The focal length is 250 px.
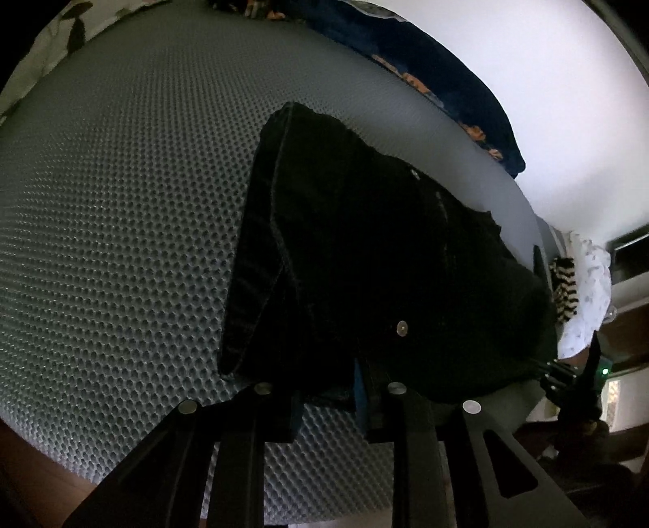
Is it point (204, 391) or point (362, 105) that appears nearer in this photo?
point (204, 391)

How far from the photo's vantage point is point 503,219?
387mm

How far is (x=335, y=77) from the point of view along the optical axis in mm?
245

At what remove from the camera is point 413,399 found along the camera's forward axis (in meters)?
0.071

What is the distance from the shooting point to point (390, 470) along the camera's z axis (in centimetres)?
14.6

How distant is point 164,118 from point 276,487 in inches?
10.59

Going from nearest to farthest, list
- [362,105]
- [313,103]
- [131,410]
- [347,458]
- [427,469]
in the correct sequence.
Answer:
[427,469]
[131,410]
[347,458]
[313,103]
[362,105]

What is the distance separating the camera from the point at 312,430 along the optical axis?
133mm

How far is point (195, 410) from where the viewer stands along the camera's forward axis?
0.212 feet

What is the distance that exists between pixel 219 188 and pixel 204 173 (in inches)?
0.65

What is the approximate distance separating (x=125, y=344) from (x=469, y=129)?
2.078ft

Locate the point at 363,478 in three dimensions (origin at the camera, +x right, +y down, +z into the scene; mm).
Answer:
(28, 148, 136)

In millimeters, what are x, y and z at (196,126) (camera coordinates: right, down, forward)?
(-97, -112, 147)

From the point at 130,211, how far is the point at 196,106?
0.106 meters

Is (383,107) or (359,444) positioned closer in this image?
(359,444)

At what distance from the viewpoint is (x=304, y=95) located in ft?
0.682

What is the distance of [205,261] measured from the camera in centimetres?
13.2
